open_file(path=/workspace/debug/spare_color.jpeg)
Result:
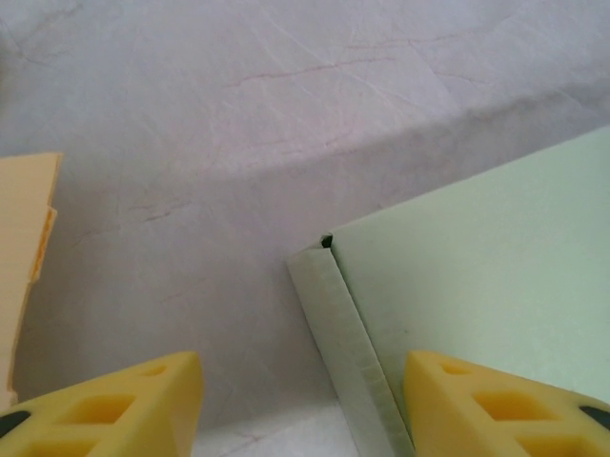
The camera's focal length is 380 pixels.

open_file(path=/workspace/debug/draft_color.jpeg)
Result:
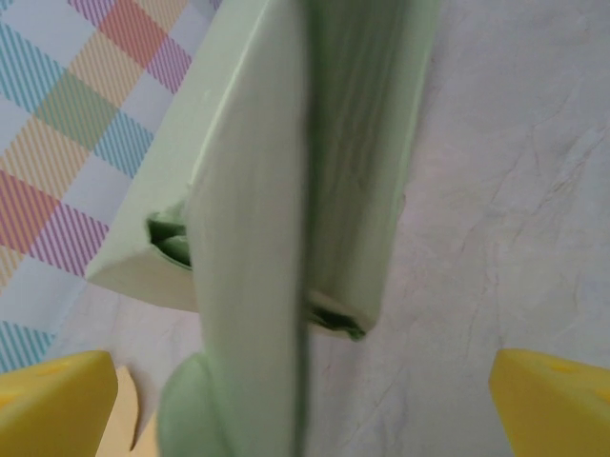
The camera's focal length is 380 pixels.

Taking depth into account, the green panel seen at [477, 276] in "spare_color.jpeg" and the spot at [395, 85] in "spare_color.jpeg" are nine centimetres apart.
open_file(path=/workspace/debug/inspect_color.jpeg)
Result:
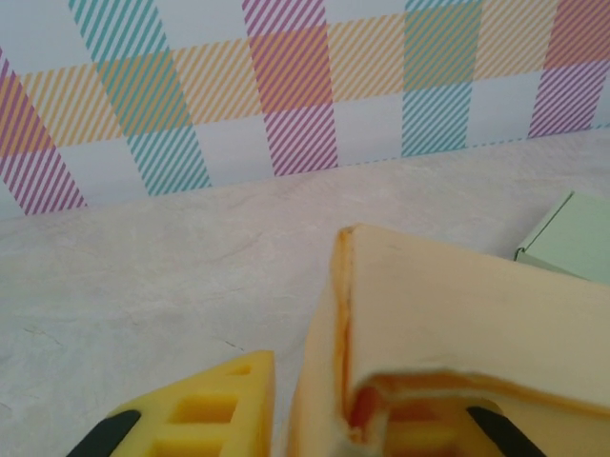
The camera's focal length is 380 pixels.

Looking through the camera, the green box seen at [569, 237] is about twenty-seven centimetres away.
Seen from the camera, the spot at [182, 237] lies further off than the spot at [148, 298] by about seven centimetres.
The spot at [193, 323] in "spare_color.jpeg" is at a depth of twelve centimetres.
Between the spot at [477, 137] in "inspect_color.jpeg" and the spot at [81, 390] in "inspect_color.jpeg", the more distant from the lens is the spot at [477, 137] in "inspect_color.jpeg".
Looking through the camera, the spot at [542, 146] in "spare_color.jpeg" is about seventeen centimetres away.
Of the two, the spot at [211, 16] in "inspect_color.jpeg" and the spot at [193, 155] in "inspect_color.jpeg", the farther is the spot at [193, 155] in "inspect_color.jpeg".
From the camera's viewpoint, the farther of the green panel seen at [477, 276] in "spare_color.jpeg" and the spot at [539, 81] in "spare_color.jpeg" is the spot at [539, 81] in "spare_color.jpeg".
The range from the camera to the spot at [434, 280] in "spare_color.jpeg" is ten centimetres.
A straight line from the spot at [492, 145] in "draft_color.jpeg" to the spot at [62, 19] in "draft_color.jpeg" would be sixty-two centimetres long.
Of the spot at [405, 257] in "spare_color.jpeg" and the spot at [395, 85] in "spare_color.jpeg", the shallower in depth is the spot at [405, 257] in "spare_color.jpeg".
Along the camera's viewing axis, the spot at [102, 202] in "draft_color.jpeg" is fifty-eight centimetres out.
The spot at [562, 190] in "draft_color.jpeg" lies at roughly twenty centimetres from the camera.
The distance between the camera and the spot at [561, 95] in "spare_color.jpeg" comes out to eighteen centimetres.
